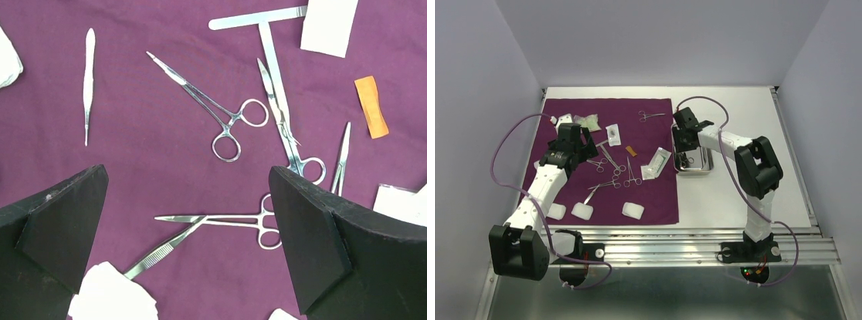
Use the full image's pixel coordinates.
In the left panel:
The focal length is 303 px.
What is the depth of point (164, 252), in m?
0.284
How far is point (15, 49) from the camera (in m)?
0.252
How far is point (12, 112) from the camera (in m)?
0.258
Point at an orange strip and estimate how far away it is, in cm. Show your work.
Position in the image: (370, 105)
Edge pixels: (363, 78), (381, 136)
Span in pixels = √((381 - 363)² + (136 - 78)²) = 61 px
Physical span ≈ 6.1 cm
Distance = focal length × physical span / span in pixels = 303 × 6.1 / 61 = 30.3 cm
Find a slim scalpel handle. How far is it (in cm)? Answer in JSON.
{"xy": [88, 86], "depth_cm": 26.3}
